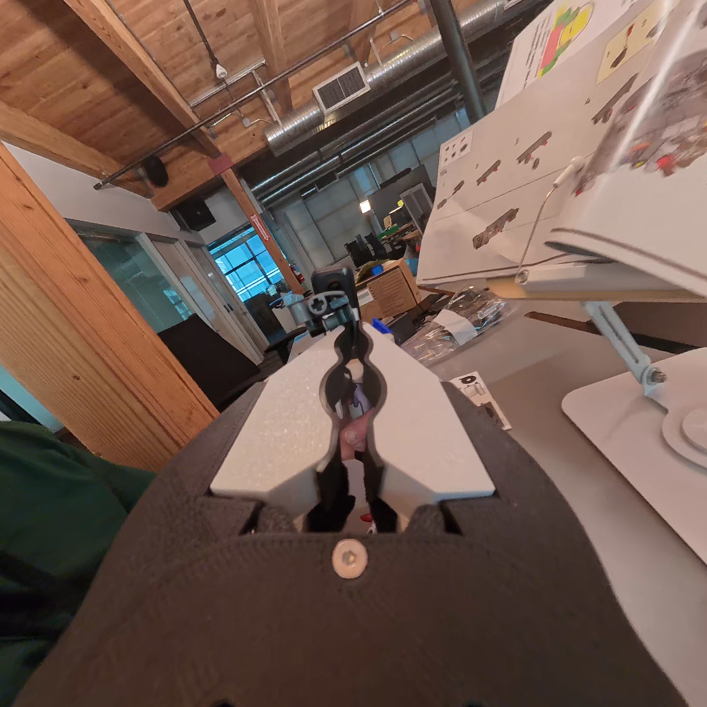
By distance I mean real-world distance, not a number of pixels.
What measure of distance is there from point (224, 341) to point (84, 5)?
2455 mm

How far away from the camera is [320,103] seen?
12.601 ft

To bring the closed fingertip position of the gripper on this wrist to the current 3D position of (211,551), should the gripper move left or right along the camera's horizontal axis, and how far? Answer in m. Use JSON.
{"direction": "left", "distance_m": 0.025}

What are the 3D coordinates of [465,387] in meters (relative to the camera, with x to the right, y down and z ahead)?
(0.174, 0.052, 0.461)

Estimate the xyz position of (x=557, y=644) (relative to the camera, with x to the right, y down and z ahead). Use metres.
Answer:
(0.028, 0.040, 0.041)

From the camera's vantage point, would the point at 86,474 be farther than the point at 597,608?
Yes

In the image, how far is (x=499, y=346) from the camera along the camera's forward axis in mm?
513

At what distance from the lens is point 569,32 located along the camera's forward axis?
0.277 metres

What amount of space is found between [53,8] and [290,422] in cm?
389.3

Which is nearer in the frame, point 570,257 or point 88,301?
point 570,257

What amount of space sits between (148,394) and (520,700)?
0.701m

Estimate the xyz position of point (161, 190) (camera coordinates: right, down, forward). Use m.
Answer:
(-2.929, -2.480, 4.515)

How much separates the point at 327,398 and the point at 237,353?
56.48 inches

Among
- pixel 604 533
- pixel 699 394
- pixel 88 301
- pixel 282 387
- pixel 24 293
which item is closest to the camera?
pixel 282 387

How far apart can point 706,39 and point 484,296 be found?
0.462 m

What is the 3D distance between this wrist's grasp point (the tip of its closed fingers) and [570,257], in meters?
0.180

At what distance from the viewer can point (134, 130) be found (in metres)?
3.608

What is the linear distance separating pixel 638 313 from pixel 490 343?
0.647 feet

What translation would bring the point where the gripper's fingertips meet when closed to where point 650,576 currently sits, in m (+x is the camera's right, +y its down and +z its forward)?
(0.192, 0.159, 0.040)

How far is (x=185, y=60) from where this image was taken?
3.114 metres

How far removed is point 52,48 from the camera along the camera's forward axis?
2.374 metres

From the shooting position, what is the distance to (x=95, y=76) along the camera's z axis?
2.757m

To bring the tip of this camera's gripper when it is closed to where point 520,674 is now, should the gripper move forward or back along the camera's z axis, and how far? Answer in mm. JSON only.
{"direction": "back", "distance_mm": 114}

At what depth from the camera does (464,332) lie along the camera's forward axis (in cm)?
55.5

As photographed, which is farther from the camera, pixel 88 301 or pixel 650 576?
pixel 88 301

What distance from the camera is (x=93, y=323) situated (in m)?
0.548

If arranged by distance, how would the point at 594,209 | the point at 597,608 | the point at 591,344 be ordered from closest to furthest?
1. the point at 597,608
2. the point at 594,209
3. the point at 591,344
